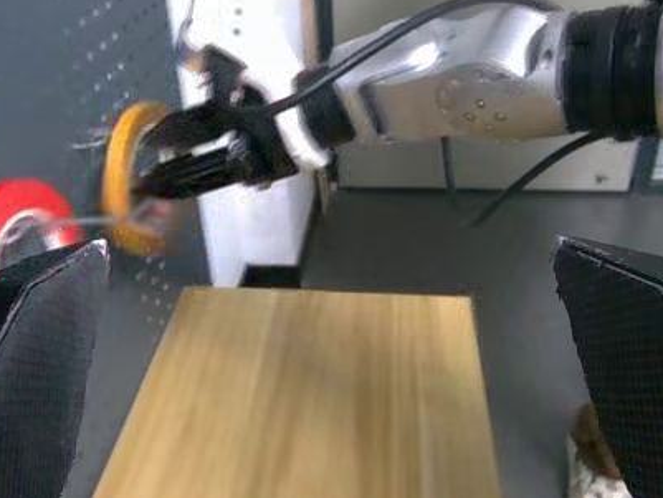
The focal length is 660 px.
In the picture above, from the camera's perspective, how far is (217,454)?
47.4 cm

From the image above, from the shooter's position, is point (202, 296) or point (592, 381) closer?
point (592, 381)

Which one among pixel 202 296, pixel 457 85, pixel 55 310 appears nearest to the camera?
pixel 55 310

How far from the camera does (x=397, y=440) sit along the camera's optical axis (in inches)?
18.82

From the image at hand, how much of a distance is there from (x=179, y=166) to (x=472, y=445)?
28.3 centimetres

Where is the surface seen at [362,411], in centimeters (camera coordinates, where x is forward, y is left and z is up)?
(50.3, -2.3, -12.2)

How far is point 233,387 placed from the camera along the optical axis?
20.79 inches

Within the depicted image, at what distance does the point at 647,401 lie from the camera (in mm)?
83

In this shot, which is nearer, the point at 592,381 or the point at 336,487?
the point at 592,381

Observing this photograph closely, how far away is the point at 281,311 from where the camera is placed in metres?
0.605

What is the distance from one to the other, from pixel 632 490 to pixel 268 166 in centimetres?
36.3

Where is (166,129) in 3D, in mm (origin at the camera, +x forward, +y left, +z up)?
(460, 119, 86)

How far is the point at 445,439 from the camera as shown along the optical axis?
478 millimetres

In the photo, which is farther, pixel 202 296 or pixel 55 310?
pixel 202 296

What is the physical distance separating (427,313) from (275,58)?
0.289 metres

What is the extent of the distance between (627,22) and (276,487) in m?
0.349

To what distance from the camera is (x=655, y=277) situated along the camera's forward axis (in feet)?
0.275

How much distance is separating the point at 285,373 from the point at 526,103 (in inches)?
12.00

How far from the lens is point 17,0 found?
34.9cm

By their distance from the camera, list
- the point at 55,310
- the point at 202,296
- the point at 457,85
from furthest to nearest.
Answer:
the point at 202,296, the point at 457,85, the point at 55,310

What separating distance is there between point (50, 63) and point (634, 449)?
1.306ft

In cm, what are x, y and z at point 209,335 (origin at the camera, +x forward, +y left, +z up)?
(58.3, 11.0, -7.7)

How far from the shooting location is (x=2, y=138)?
13.56 inches
